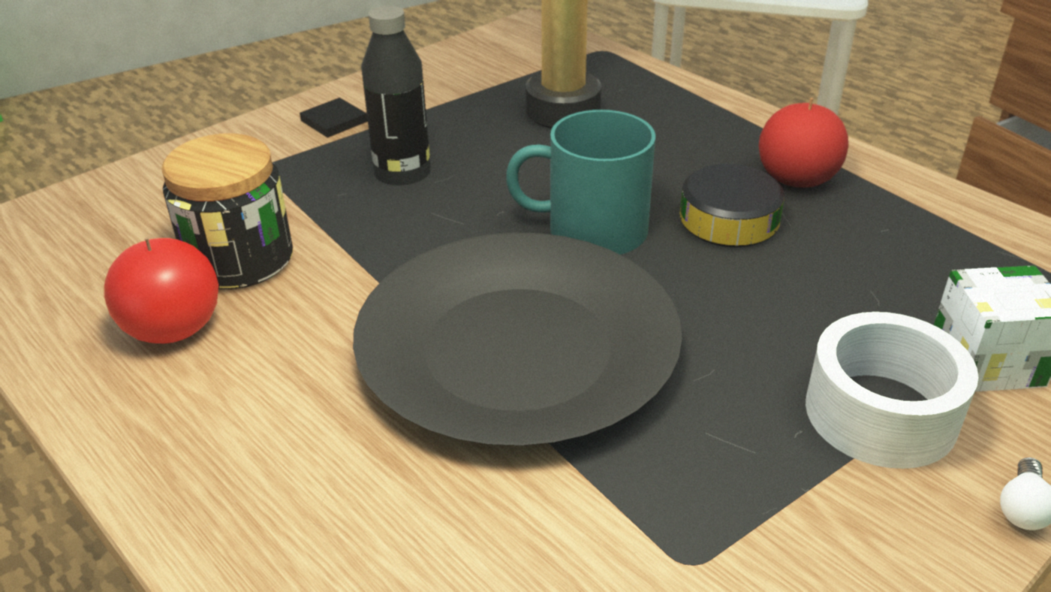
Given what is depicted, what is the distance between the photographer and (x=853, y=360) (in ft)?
2.25

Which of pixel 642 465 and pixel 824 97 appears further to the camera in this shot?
pixel 824 97

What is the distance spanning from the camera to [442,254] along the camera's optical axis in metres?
0.78

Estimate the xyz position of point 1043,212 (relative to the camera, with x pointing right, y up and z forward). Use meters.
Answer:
(0.795, 0.127, 1.510)

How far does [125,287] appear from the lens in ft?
2.26

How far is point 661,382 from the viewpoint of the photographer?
2.162ft

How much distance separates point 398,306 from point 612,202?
188 mm

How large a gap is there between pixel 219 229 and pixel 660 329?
1.109ft

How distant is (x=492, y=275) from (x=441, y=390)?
13.1 centimetres

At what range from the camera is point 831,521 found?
0.60 m

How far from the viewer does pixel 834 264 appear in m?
0.80

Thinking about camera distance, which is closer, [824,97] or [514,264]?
[514,264]

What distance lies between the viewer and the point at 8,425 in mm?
1712

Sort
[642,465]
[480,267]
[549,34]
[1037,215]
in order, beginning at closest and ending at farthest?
[642,465] < [480,267] < [1037,215] < [549,34]

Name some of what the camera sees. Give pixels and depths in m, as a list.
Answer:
- plate (517, 339): 0.726 m
- bottle (395, 101): 0.853 m

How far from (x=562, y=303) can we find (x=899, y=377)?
0.815 ft

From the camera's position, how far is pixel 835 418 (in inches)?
24.89

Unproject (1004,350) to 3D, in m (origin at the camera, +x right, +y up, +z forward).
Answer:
(0.320, -0.036, 0.659)
